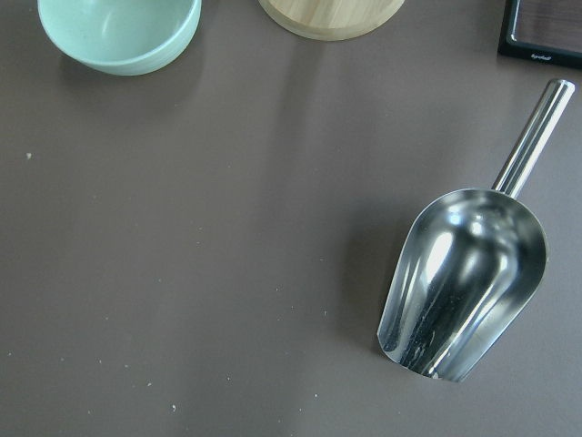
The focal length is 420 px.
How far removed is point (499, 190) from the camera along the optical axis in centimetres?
30.6

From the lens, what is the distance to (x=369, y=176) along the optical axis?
1.172ft

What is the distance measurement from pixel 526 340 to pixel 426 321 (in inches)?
3.25

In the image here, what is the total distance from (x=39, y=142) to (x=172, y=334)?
0.697 feet

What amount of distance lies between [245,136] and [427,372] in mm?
242

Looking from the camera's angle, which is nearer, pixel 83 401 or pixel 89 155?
pixel 83 401

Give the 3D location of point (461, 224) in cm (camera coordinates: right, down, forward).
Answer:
(12.8, 0.5, 31.7)

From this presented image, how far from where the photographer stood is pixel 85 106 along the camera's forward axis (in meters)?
0.383

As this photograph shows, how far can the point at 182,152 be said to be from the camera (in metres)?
0.370

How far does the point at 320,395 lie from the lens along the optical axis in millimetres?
329

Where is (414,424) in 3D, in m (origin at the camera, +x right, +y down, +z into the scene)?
(0.094, 0.159, 0.322)

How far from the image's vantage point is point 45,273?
359 mm

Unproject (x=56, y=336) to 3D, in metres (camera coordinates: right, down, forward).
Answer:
(-0.196, 0.099, 0.349)

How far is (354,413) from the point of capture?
32.6 centimetres

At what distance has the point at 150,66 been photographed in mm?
349

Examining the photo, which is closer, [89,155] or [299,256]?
[299,256]

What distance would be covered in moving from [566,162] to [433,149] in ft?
0.358

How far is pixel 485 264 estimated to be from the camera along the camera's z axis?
318 millimetres

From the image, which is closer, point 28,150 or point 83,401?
point 83,401

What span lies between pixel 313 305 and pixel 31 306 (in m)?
0.238

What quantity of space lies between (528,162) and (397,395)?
20.0 centimetres

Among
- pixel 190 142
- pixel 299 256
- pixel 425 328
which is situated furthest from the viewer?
pixel 190 142

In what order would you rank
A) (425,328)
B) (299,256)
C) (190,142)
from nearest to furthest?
(425,328)
(299,256)
(190,142)
